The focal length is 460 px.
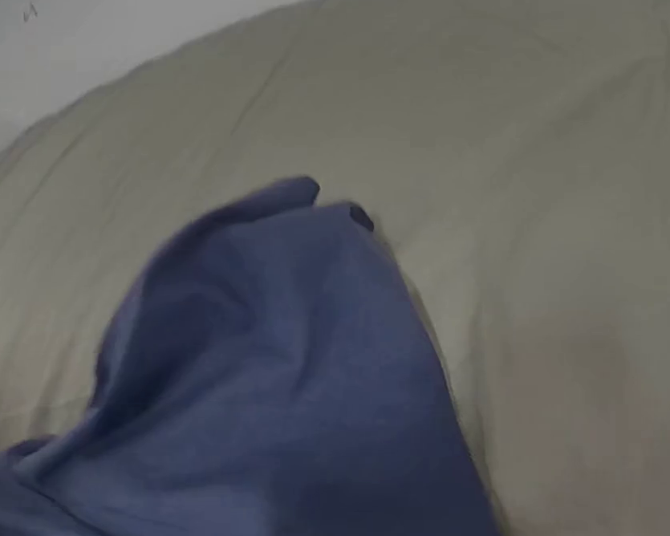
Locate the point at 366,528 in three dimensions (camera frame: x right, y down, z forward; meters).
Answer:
(0.006, 0.077, 0.122)

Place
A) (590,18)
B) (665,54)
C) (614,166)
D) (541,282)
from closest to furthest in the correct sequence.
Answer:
(541,282)
(614,166)
(665,54)
(590,18)

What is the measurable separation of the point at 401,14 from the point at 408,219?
1.119ft

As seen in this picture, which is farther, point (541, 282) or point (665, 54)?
point (665, 54)

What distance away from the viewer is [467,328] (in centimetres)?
15.5

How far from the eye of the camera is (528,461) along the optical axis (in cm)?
11.6

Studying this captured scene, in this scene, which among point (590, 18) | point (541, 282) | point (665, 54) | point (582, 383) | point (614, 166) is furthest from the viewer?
point (590, 18)

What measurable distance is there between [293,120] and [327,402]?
218 millimetres

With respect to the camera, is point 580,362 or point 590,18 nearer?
point 580,362

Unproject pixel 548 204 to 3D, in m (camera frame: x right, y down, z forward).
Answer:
(0.089, -0.031, 0.184)

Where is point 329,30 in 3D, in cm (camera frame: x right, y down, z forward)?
(-2.3, -25.1, 45.9)

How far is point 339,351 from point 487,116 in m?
0.16

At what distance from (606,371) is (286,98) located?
0.30 meters

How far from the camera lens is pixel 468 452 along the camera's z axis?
0.13m

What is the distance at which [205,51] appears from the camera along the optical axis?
22.82 inches

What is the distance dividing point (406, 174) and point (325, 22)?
35.5cm

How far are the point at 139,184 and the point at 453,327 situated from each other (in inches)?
10.97

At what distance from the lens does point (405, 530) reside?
11.7 centimetres

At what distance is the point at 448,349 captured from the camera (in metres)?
0.15

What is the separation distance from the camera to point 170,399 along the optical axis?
18.7 cm

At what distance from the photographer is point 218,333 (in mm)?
197

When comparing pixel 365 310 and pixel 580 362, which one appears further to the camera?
pixel 365 310

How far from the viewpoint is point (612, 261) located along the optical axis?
15.3 cm
